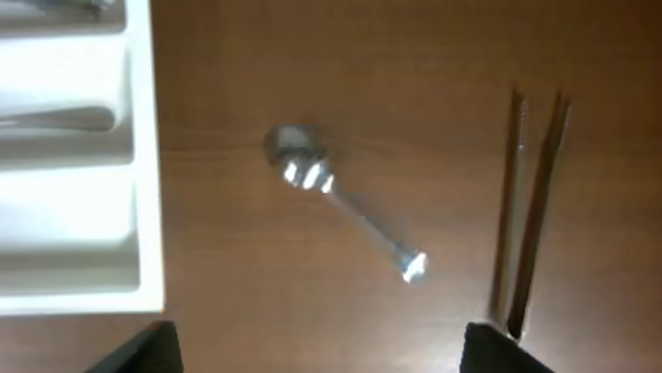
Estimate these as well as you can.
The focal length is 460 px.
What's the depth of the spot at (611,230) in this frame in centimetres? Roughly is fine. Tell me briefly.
43 cm.
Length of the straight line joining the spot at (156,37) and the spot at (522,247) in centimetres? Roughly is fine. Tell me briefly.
Around 38 cm.
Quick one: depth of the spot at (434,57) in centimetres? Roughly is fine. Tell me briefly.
41 cm or so.
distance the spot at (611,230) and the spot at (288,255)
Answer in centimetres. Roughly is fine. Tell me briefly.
approx 30 cm
